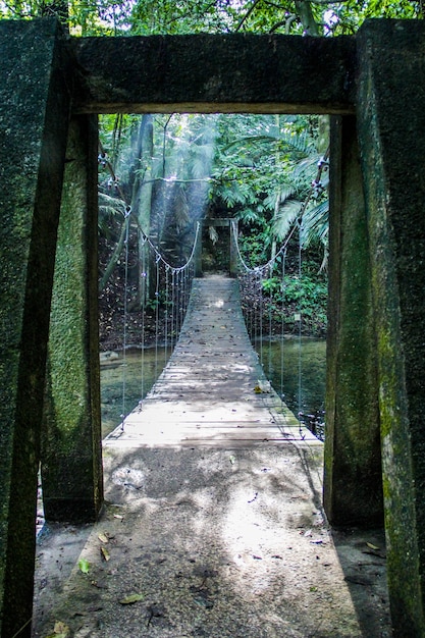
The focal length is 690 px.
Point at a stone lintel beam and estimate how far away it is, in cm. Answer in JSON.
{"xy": [215, 74], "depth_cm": 307.9}
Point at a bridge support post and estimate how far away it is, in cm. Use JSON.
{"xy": [352, 346], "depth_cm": 369.1}
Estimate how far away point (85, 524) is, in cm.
389.0
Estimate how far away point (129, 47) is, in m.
3.06
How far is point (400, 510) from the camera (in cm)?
258.8
